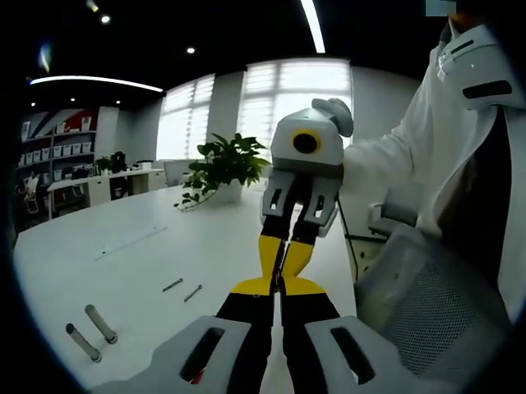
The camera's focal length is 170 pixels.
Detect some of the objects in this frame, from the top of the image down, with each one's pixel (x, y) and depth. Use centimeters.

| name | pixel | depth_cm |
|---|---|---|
| white window blind | [272, 91] | 238.1 |
| white window blind | [183, 120] | 307.5 |
| green potted plant | [226, 166] | 80.4 |
| white desk | [140, 185] | 257.8 |
| gray mesh chair | [401, 204] | 168.3 |

